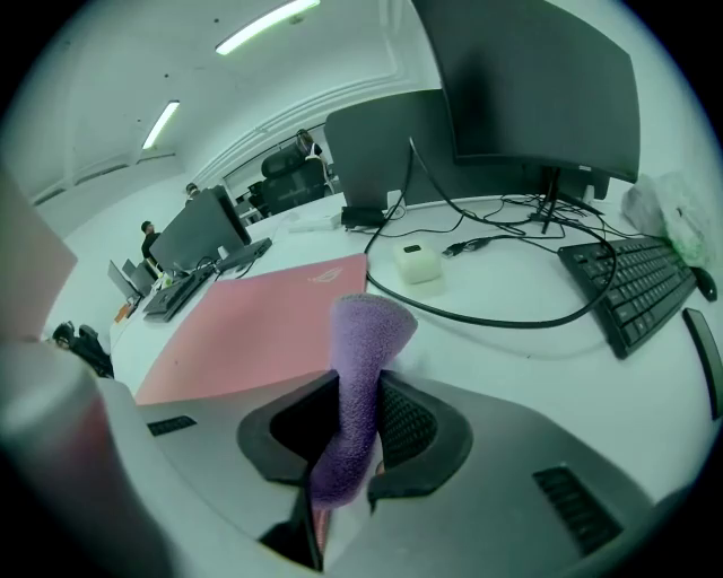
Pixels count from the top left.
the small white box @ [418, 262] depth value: 18.4 cm
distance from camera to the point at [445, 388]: 6.7 cm
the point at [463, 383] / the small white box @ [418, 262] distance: 12.7 cm
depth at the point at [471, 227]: 25.9 cm
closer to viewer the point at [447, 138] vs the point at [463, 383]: the point at [463, 383]
